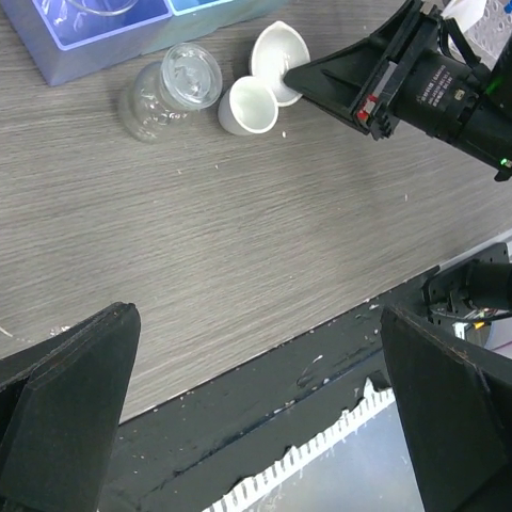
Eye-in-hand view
- Hit the blue box at (62, 63) from its right side, as seen in the image: would it move toward the picture's middle?
[A] yes
[B] no
- B
- Between the small bottle at (178, 85) and the image centre, which has the smaller pixel x-coordinate, the object or the centre?
[A] the centre
[B] the object
- B
- If the gripper swept sideways toward the small bottle at (178, 85), which of its sides, right or left, would the gripper reach last, as seen from the camera?
[A] right
[B] left
- B
- Splitting the photo down the middle, which half would be wrong to throw away if the part of the blue box at (62, 63) is needed, left or right?
[A] right
[B] left
- B
